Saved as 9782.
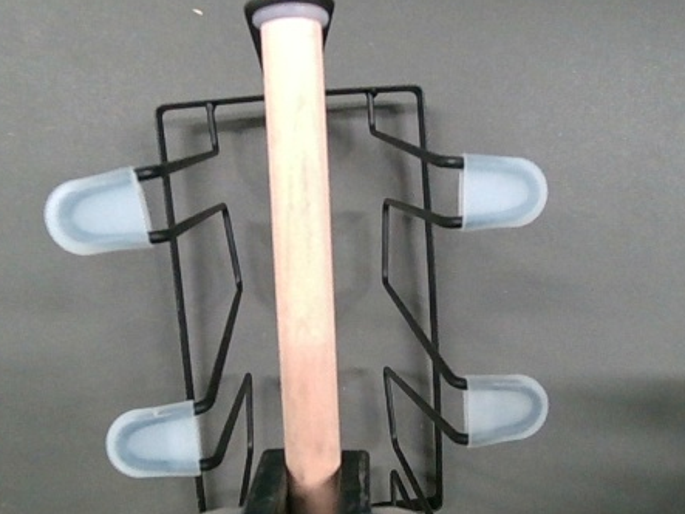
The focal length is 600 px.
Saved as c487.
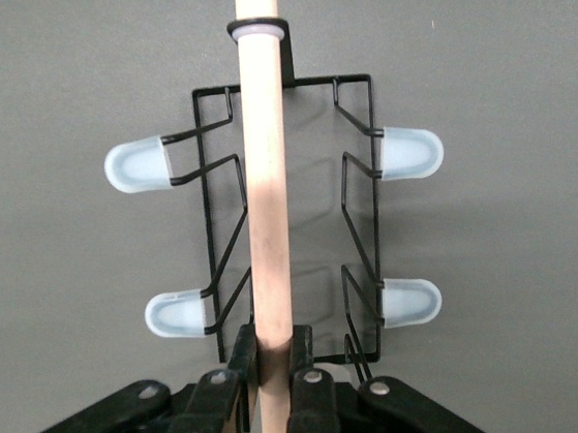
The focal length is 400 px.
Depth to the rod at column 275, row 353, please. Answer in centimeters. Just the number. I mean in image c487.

14.4

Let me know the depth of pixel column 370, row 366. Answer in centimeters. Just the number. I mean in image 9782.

33.0

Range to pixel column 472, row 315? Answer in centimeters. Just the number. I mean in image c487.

32.3

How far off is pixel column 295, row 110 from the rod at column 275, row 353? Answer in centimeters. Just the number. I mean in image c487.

20.1

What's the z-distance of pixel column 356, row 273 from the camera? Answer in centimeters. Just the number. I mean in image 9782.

32.8

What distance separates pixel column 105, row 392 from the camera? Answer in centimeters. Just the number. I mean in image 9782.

32.3

